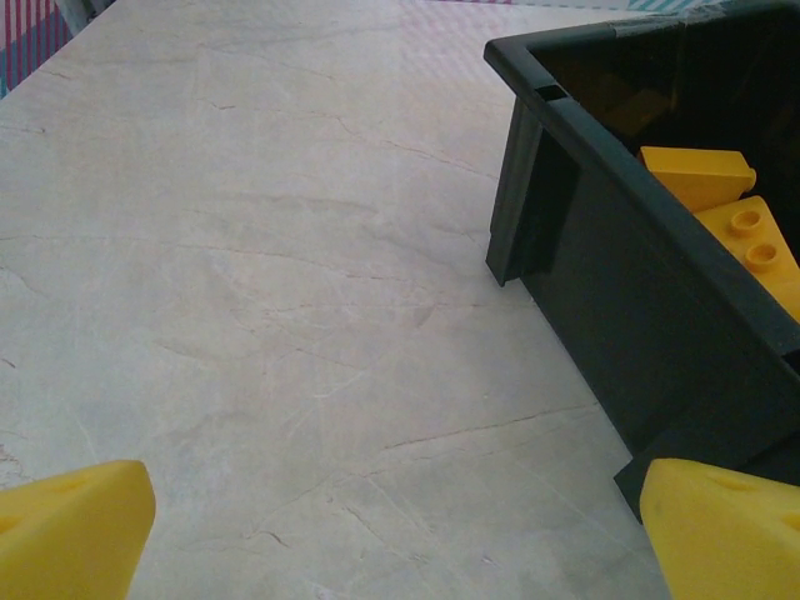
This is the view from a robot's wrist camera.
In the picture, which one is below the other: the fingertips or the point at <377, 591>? The point at <377, 591>
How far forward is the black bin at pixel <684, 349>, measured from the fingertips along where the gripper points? 2.6 centimeters
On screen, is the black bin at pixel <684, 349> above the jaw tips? Yes
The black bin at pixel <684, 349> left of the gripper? No
